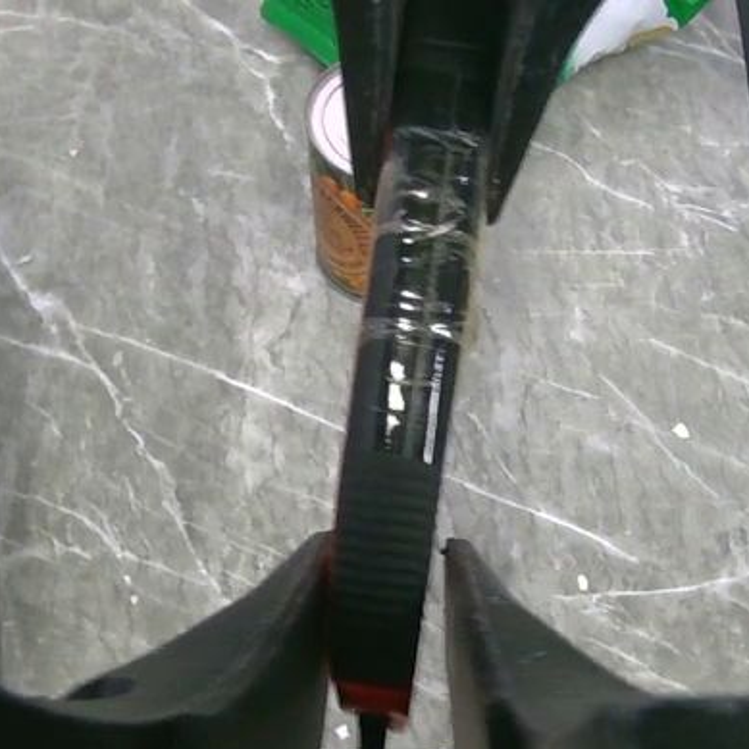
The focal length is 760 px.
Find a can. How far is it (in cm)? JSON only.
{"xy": [339, 216], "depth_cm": 36.2}
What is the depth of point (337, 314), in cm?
42.9
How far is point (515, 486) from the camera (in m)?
0.406
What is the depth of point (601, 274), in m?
0.452
